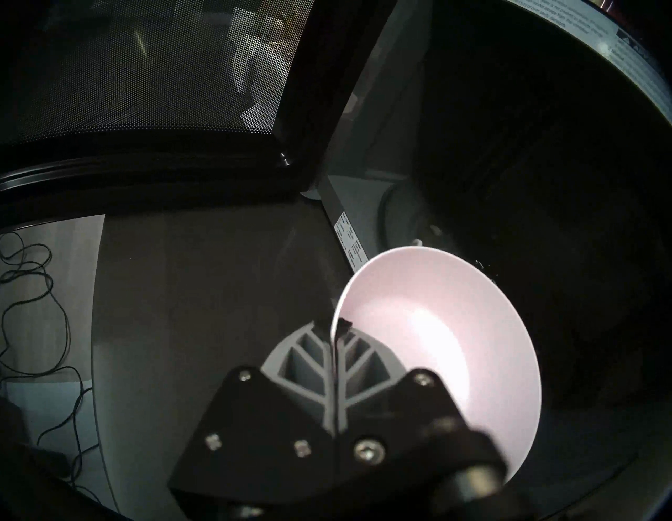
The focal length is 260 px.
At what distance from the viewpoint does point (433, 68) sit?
23.9 centimetres

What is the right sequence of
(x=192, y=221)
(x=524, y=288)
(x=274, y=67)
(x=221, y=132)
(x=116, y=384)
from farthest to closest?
(x=524, y=288) > (x=192, y=221) > (x=221, y=132) > (x=274, y=67) > (x=116, y=384)

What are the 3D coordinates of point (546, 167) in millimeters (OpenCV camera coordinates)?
(356, -145, 371)

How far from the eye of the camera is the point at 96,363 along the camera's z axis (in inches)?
5.89

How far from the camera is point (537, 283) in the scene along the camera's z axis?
35.8cm

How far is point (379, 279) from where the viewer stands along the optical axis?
157 millimetres

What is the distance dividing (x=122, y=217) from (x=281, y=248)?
0.159 meters

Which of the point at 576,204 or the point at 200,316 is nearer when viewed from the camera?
the point at 200,316

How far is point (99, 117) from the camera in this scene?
0.155 m

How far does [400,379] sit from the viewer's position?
2.94 inches

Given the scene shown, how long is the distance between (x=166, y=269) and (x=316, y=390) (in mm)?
195

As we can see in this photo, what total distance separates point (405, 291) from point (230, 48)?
0.220 metres

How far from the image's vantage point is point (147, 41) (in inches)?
5.28

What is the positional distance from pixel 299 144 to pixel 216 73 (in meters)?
0.108

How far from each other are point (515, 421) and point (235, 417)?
0.483ft

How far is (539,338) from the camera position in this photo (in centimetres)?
28.0

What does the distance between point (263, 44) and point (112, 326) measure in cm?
24.6

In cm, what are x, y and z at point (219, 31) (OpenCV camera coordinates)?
(-8.1, -16.0, 15.4)

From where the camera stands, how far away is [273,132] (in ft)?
0.818

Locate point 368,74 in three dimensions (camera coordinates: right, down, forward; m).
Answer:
(0.035, -0.176, 0.233)

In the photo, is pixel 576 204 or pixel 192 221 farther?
pixel 576 204

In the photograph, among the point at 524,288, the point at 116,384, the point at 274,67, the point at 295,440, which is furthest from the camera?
the point at 524,288

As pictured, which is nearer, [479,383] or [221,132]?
[479,383]
